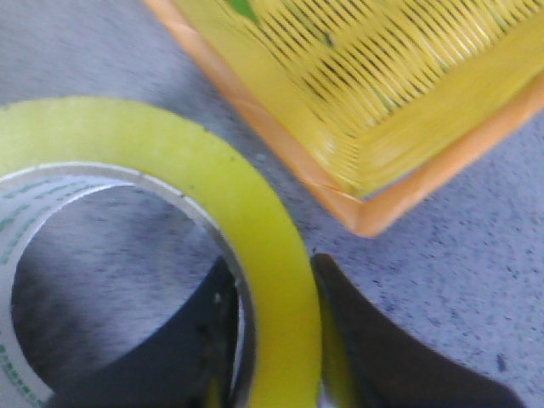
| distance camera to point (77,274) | 9.5 in. |
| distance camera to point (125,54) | 9.9 in. |
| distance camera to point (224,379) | 2.3 in. |
